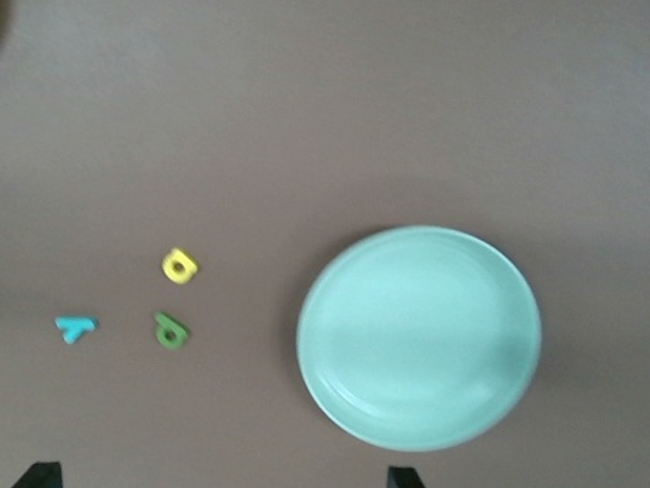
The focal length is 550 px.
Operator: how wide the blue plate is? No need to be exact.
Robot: approx. 20 centimetres
